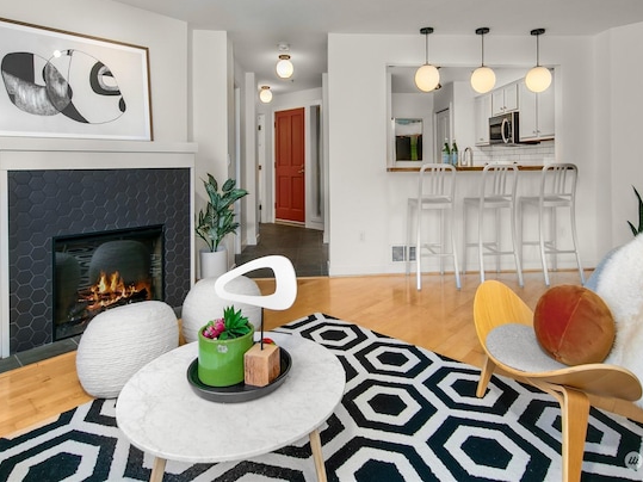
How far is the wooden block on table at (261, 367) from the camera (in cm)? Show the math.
Edges: (258, 342), (258, 387)
Actual span: about 13.2 cm
Span in the image = 387 - 342 = 45 px
Focal length: about 420 px
Depth = focal length * actual span / span in the image = 420 * 13.2 / 45 = 123.2 cm
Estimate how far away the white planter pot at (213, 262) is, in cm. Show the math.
Edges: (219, 247), (219, 275)
Actual span: about 24.6 cm
Span in the image = 275 - 247 = 28 px
Depth = focal length * actual span / span in the image = 420 * 24.6 / 28 = 369.0 cm
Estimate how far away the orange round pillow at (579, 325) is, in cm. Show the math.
Edges: (533, 326), (615, 326)
Actual span: about 27.3 cm
Span in the image = 615 - 533 = 82 px
Depth = focal length * actual span / span in the image = 420 * 27.3 / 82 = 139.8 cm
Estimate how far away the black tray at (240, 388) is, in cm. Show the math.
Edges: (186, 376), (292, 364)
Actual span: about 30.5 cm
Span in the image = sqrt((292 - 186)^2 + (376 - 364)^2) = 107 px
Depth = focal length * actual span / span in the image = 420 * 30.5 / 107 = 119.7 cm
